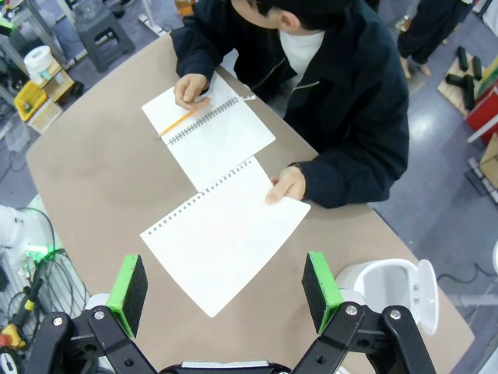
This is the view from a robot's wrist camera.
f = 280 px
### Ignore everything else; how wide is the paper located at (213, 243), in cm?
28.6

